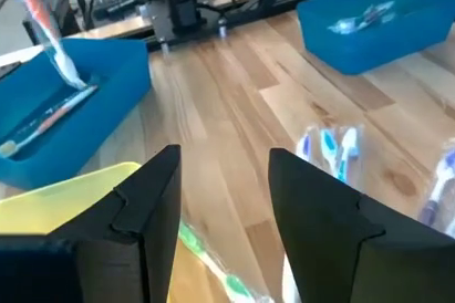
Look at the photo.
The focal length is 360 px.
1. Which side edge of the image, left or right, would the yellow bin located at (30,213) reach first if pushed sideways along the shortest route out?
left
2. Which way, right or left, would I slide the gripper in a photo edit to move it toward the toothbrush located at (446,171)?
right
